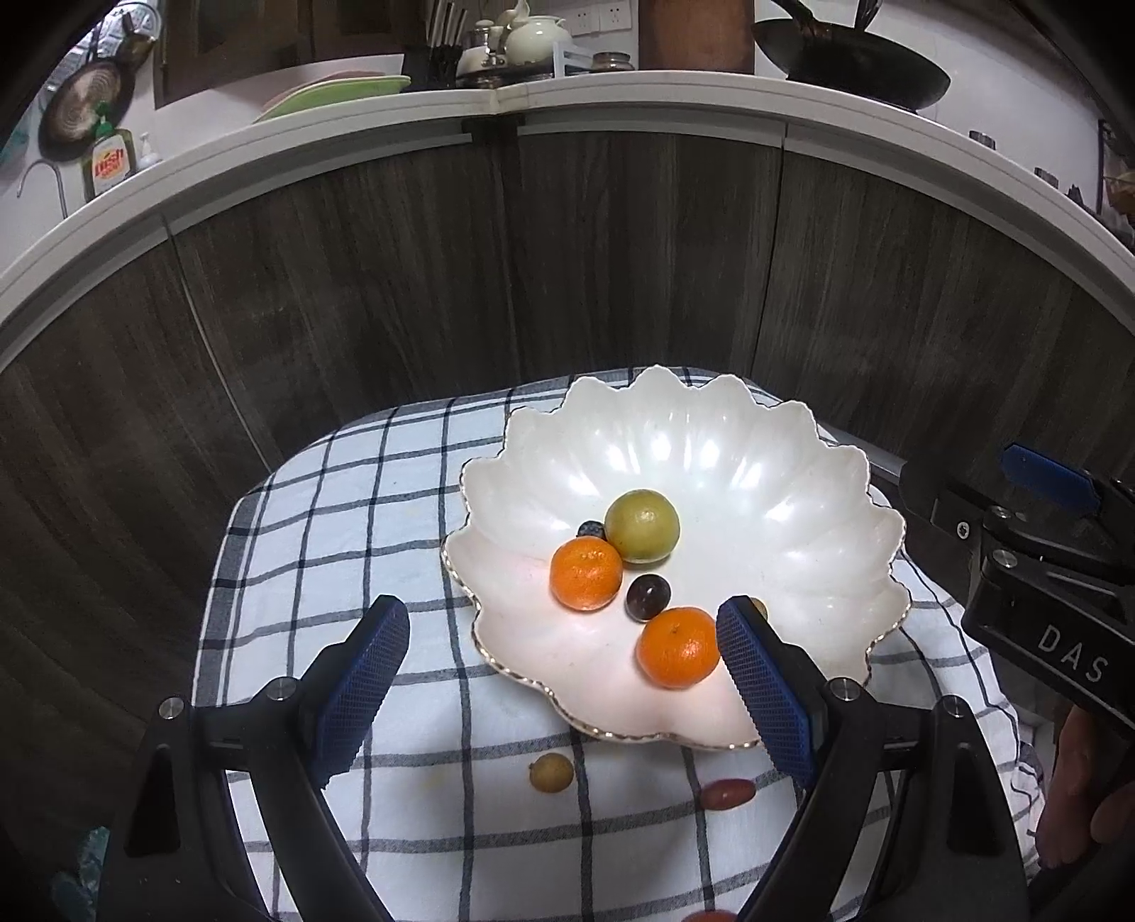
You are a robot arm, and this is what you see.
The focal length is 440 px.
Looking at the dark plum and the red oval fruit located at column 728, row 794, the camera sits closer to the red oval fruit.
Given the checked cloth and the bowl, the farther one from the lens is the checked cloth.
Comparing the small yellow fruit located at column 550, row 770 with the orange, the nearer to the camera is the small yellow fruit.
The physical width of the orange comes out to 0.045 metres.
